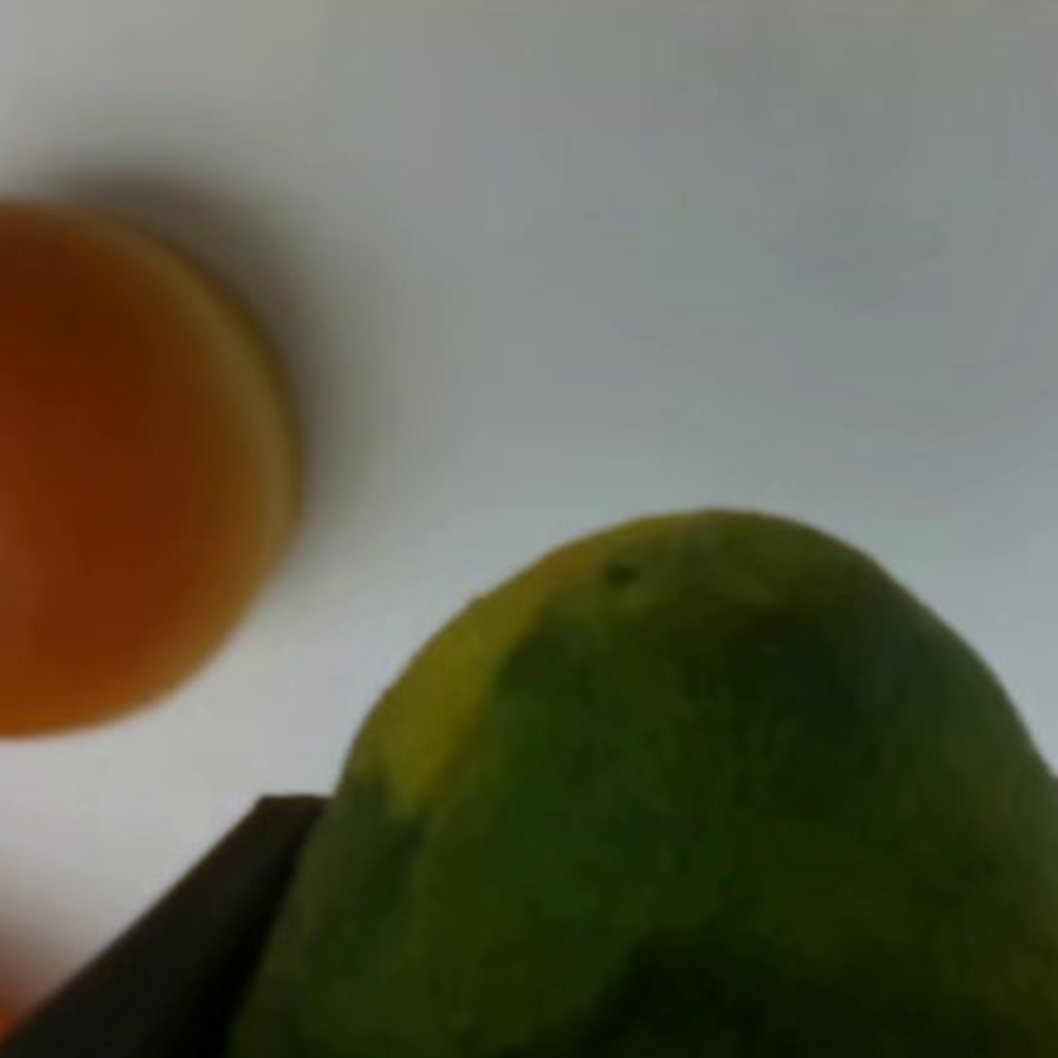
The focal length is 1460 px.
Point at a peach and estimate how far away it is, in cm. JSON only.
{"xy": [57, 470], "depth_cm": 16.6}
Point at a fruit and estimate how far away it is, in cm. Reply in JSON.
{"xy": [699, 823], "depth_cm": 8.2}
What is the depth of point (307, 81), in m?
0.199
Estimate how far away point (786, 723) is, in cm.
8.6
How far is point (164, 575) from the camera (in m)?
0.175
